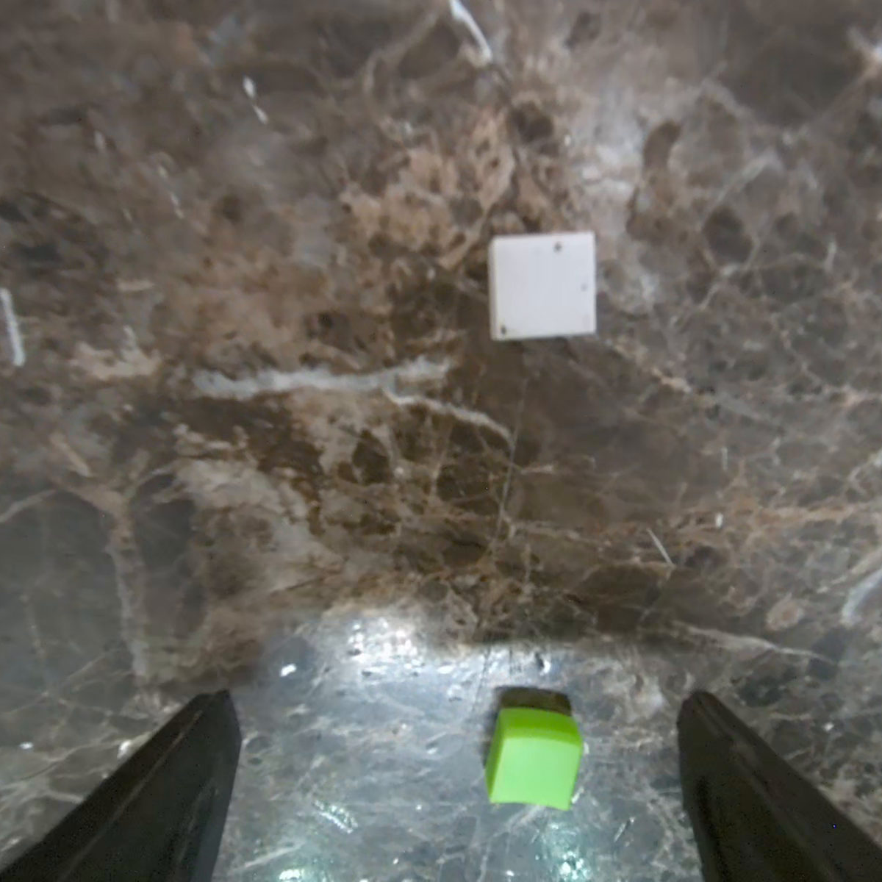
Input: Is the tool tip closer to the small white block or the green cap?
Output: green cap
